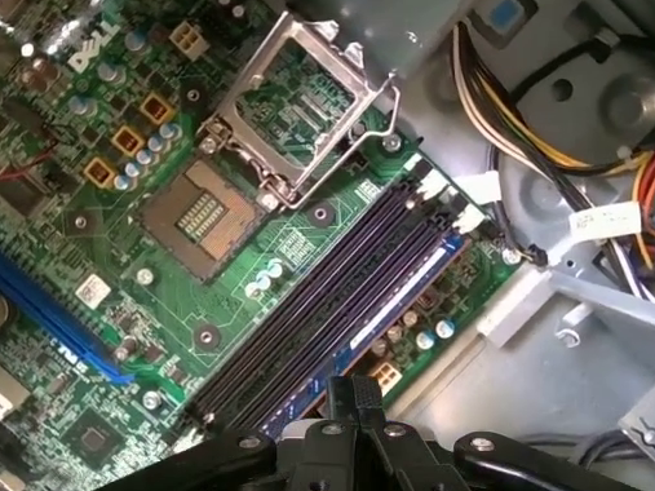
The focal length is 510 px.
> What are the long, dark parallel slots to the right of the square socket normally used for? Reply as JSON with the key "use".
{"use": "holding memory modules"}
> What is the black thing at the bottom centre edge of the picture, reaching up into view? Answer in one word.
Gripper
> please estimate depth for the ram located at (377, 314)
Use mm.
The range from the camera to the ram located at (377, 314) is 212 millimetres.
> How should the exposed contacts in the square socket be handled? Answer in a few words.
Avoid touching them
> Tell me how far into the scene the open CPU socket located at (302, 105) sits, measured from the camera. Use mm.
The depth of the open CPU socket located at (302, 105) is 219 millimetres.
